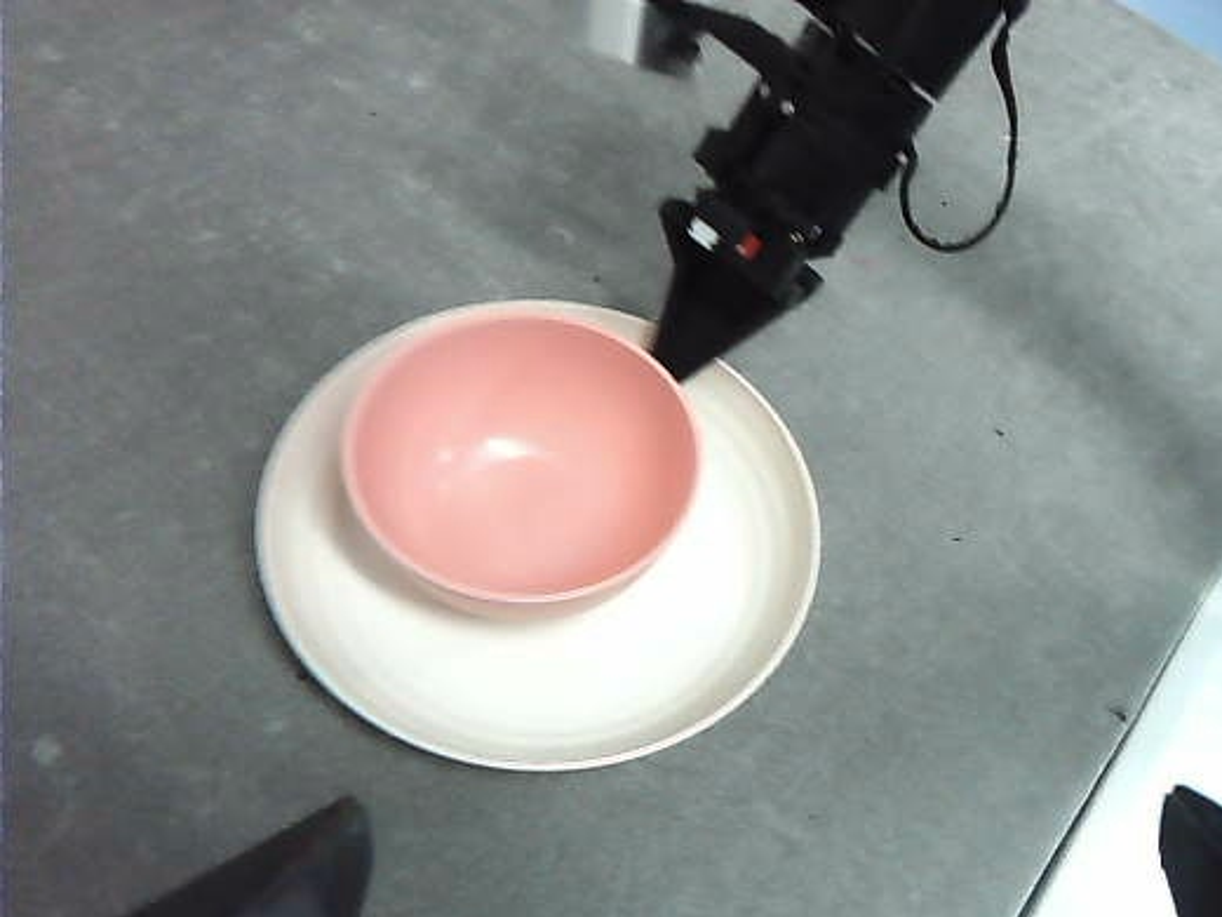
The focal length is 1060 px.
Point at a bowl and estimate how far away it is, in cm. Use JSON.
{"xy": [520, 457], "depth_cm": 45.1}
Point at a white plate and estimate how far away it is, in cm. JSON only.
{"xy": [614, 680], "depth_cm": 40.8}
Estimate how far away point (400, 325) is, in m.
0.494
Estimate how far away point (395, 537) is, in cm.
40.3
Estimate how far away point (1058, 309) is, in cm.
62.6
